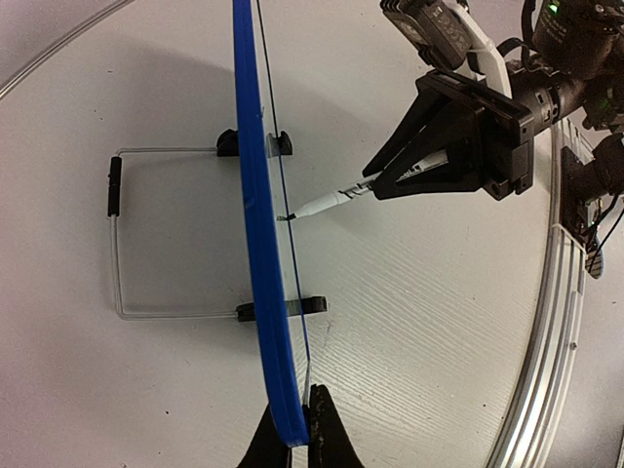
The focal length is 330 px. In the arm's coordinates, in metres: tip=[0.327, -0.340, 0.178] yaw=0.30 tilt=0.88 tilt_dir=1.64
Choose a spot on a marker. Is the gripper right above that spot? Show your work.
Marker: pixel (336, 198)
Spot straight below the gripper: (247, 374)
Error right in the picture ≈ 0.041 m
Error up in the picture ≈ 0.112 m
Picture right, in the arm's axes = (cos(yaw), sin(yaw)) = (cos(0.30), sin(0.30)) = (0.955, 0.296)
Picture up, in the arm's axes = (-sin(yaw), cos(yaw)) = (-0.296, 0.955)
Move = error right * picture right + error up * picture up = 0.041 * (0.955, 0.296) + 0.112 * (-0.296, 0.955) = (0.006, 0.119) m
New position = tip + move = (0.327, -0.340) + (0.006, 0.119) = (0.333, -0.221) m
Length of the move = sqrt(0.006^2 + 0.119^2) = 0.119 m
Lined up (within 0.02 m)? 0.119 >= 0.02, so no
